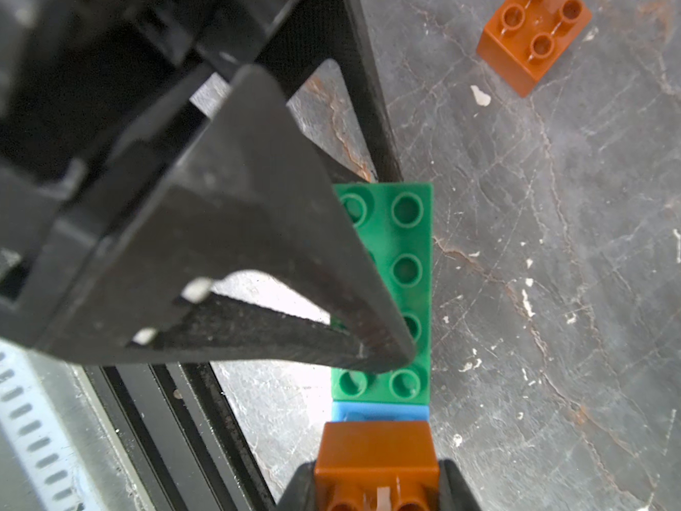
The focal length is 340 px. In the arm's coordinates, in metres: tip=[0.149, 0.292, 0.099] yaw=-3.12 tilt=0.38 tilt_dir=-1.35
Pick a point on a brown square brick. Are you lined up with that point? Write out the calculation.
Brown square brick: at (378, 510)
Spot straight below the gripper: (377, 479)
Offset right in the picture ≈ 0.001 m
Offset up in the picture ≈ -0.003 m
Picture right, in the arm's axes = (cos(yaw), sin(yaw)) = (cos(-3.12), sin(-3.12)) = (-1.000, -0.022)
Picture up, in the arm's axes = (-sin(yaw), cos(yaw)) = (0.022, -1.000)
Move = offset right × picture right + offset up × picture up = 0.001 × (-1.000, -0.022) + (-0.003) × (0.022, -1.000) = (-0.001, 0.003) m
New position = tip + move = (0.149, 0.292) + (-0.001, 0.003) = (0.148, 0.295) m
Length of the move = √((-0.001)² + 0.003²) = 0.003 m
Lined up (within 0.02 m)? 0.003 < 0.02, so yes
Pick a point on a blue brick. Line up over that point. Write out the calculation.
Blue brick: at (380, 414)
Spot straight below the gripper: (377, 479)
Offset right in the picture ≈ 0.000 m
Offset up in the picture ≈ 0.011 m
Picture right, in the arm's axes = (cos(yaw), sin(yaw)) = (cos(-3.12), sin(-3.12)) = (-1.000, -0.022)
Picture up, in the arm's axes = (-sin(yaw), cos(yaw)) = (0.022, -1.000)
Move = offset right × picture right + offset up × picture up = 0.000 × (-1.000, -0.022) + 0.011 × (0.022, -1.000) = (0.000, -0.011) m
New position = tip + move = (0.149, 0.292) + (0.000, -0.011) = (0.149, 0.281) m
Length of the move = √(0.000² + (-0.011)²) = 0.011 m
Lined up before moving (within 0.02 m)? 0.011 < 0.02, so yes
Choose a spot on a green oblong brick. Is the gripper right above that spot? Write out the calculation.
Green oblong brick: at (404, 276)
Spot straight below the gripper: (377, 479)
Offset right in the picture ≈ 0.007 m
Offset up in the picture ≈ 0.052 m
Picture right, in the arm's axes = (cos(yaw), sin(yaw)) = (cos(-3.12), sin(-3.12)) = (-1.000, -0.022)
Picture up, in the arm's axes = (-sin(yaw), cos(yaw)) = (0.022, -1.000)
Move = offset right × picture right + offset up × picture up = 0.007 × (-1.000, -0.022) + 0.052 × (0.022, -1.000) = (-0.006, -0.052) m
New position = tip + move = (0.149, 0.292) + (-0.006, -0.052) = (0.143, 0.240) m
Length of the move = √((-0.006)² + (-0.052)²) = 0.052 m
Lined up (within 0.02 m)? 0.052 ≥ 0.02, so no
